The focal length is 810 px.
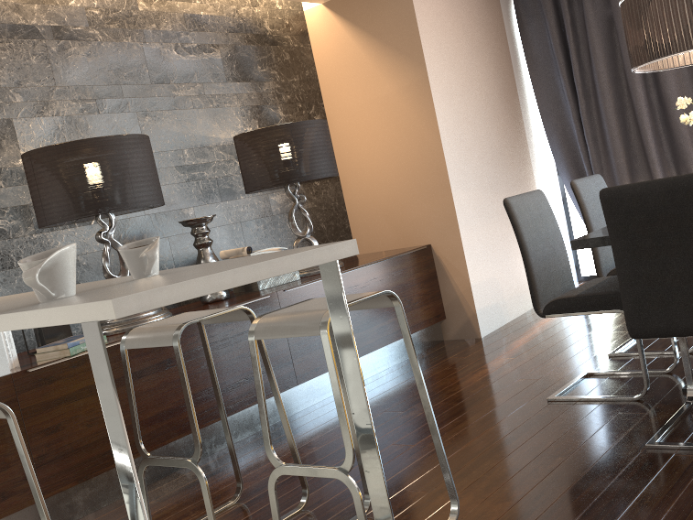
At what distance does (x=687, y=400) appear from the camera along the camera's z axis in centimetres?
315

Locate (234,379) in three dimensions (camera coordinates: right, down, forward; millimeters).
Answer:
(-561, 609, 4252)

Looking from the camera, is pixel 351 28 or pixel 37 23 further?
pixel 351 28

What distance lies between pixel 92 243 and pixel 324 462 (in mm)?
1866

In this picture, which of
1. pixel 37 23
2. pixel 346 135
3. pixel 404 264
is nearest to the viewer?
pixel 37 23

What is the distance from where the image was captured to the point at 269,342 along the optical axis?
4.44 m

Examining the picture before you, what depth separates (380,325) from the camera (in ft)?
16.7

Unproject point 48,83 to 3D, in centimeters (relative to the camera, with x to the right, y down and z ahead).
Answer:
(-155, -93, 448)

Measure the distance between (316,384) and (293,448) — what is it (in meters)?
1.59

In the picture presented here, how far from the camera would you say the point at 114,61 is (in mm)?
4771

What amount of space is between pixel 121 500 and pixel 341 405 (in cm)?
185

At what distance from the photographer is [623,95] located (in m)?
6.09

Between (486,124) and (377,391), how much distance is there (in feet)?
7.52

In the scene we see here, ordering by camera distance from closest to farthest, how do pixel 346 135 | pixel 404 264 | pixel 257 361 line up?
pixel 257 361 < pixel 404 264 < pixel 346 135

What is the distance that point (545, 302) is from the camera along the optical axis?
3.65 meters

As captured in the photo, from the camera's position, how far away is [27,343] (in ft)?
14.0

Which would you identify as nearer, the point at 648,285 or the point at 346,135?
the point at 648,285

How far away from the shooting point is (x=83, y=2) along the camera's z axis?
467 centimetres

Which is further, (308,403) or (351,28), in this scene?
(351,28)

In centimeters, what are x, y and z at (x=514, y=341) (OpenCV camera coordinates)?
(108, 52, 509)

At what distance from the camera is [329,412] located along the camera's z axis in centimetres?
442

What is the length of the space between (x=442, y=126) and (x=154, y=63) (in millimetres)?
1831

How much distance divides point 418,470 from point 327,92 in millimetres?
3425
